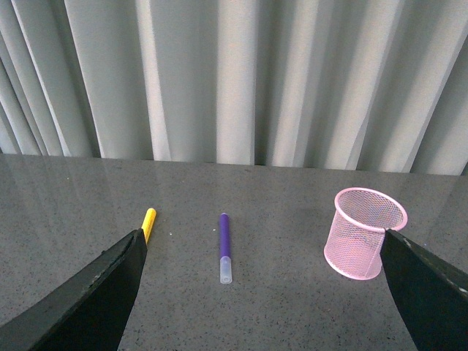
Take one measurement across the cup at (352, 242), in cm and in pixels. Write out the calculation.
Actual size ≈ 12.5 cm
Edge pixels: (337, 271), (380, 192)
Apparent size = √((380 - 337)² + (271 - 192)²) = 90 px
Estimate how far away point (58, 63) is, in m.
0.57
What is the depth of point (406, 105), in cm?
59.9
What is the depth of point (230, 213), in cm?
51.5
